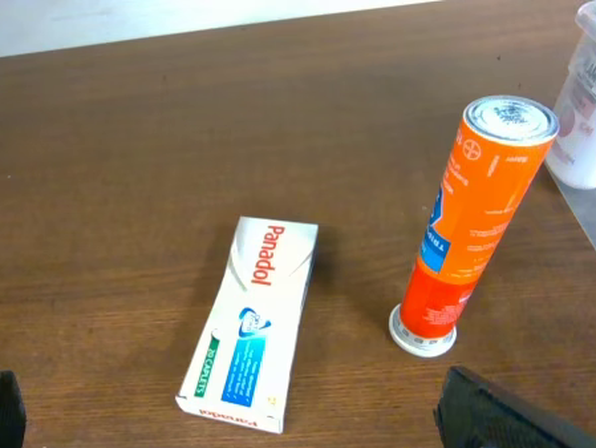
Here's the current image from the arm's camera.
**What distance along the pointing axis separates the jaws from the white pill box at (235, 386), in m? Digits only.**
0.082

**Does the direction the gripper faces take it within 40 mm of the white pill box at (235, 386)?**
no

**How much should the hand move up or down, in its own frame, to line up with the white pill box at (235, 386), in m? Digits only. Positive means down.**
0.079

